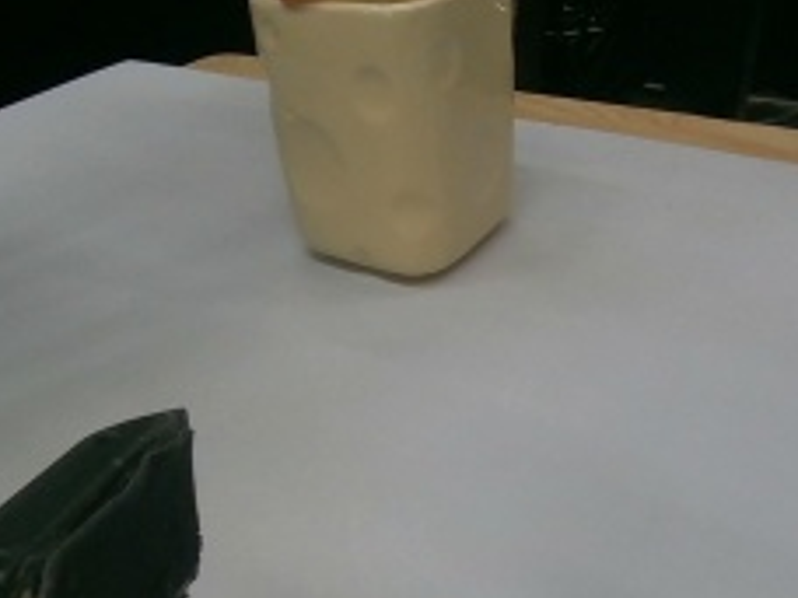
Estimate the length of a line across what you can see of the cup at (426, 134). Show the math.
True size ≈ 9.8 cm
Opposite edges: (278, 134), (512, 134)
Size in pixels = 512 − 278 = 234 px
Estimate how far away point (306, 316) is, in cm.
31.4
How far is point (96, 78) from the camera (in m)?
0.602
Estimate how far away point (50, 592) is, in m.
0.063
